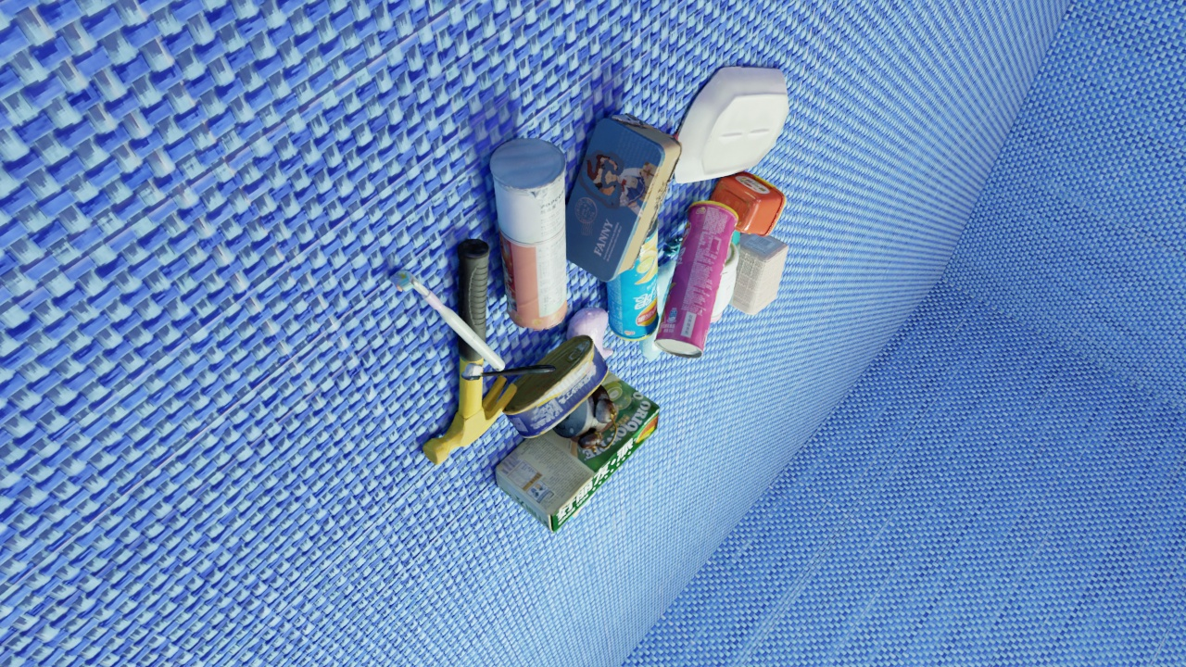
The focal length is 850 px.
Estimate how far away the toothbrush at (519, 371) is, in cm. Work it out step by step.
Opposite edges: (462, 371), (554, 371)
True span parallel to the image plane ~ 10.6 cm
Span in pixels = 554 - 462 = 92 px
Distance = focal length * true span / span in pixels = 850 * 10.6 / 92 = 97.9 cm
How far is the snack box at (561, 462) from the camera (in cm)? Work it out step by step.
Opposite edges: (635, 390), (520, 505)
True span parallel to the image plane ~ 23.6 cm
Span in pixels = sqrt((635 - 520)**2 + (505 - 390)**2) = 163 px
Distance = focal length * true span / span in pixels = 850 * 23.6 / 163 = 123.1 cm
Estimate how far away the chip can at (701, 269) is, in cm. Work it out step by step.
Opposite edges: (716, 201), (676, 355)
True span parallel to the image plane ~ 21.9 cm
Span in pixels = sqrt((716 - 676)**2 + (355 - 201)**2) = 159 px
Distance = focal length * true span / span in pixels = 850 * 21.9 / 159 = 117.1 cm
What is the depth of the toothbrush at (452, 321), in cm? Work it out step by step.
Opposite edges: (396, 273), (503, 369)
True span parallel to the image plane ~ 14.4 cm
Span in pixels = sqrt((503 - 396)**2 + (369 - 273)**2) = 144 px
Distance = focal length * true span / span in pixels = 850 * 14.4 / 144 = 85.0 cm
